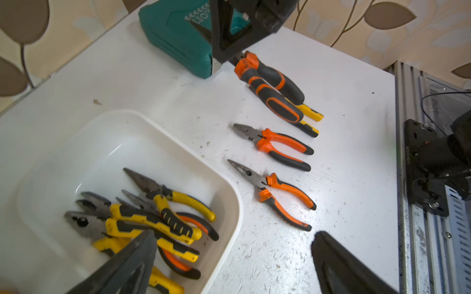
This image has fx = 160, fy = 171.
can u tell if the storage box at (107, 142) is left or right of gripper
left
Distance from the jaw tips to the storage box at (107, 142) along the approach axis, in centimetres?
17.9
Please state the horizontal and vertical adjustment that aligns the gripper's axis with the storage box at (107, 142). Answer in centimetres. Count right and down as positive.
(-20.8, 2.9)
